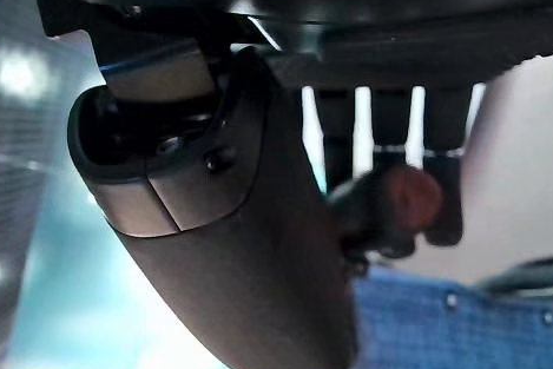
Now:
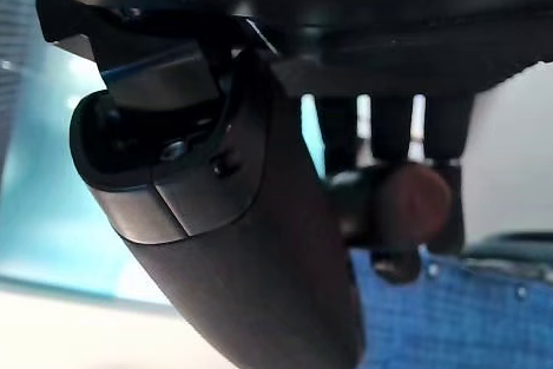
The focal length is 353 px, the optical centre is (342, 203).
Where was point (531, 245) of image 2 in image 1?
[549, 270]
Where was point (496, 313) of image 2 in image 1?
[526, 342]
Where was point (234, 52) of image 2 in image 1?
on the gripper
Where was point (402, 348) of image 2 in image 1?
out of view
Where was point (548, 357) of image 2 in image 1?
out of view
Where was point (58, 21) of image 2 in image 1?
on the gripper
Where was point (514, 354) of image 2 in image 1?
out of view
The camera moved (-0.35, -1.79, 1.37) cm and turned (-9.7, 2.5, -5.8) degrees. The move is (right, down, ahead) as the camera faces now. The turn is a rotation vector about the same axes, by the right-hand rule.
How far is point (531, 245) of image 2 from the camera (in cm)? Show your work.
Match in image 1: (549, 270)
Lens distortion: small
Corrected for the turn = (549, 270) rotated by (9.7, -2.5, 5.8) degrees = (520, 227)
Shift in y = 227 - 245 = -18 px
Pixels from centre = 227 - 203 = 24 px
Depth = (focal length · move down - pixels from centre · move ahead) / shift = (353 · (-1.79) - 24 · 1.37) / (-18) = (-631.87 - 32.88) / (-18) = -664.75 / (-18) = 36.9 cm
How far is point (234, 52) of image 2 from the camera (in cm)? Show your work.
Match in image 1: it moves with the camera, so can't triangulate
Estimated depth ≈ 6.2 cm
